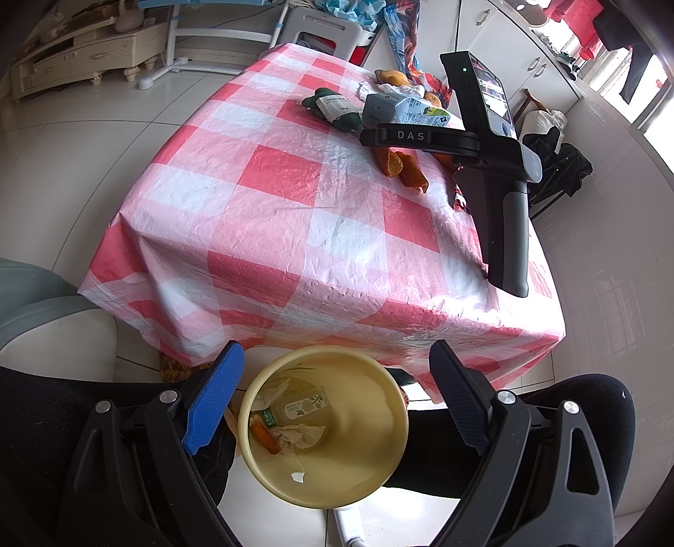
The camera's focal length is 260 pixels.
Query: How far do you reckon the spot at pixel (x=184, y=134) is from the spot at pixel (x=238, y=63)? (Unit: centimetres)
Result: 158.7 centimetres.
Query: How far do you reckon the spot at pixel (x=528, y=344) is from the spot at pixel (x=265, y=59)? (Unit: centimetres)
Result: 56.8 centimetres.
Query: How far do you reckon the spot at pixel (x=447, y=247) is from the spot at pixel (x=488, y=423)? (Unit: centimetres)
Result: 18.9 centimetres.
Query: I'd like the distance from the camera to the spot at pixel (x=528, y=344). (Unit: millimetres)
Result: 256 millimetres.
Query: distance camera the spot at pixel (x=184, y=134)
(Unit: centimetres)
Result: 17.3 centimetres.
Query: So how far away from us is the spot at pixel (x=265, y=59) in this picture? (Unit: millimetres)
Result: 300 millimetres.
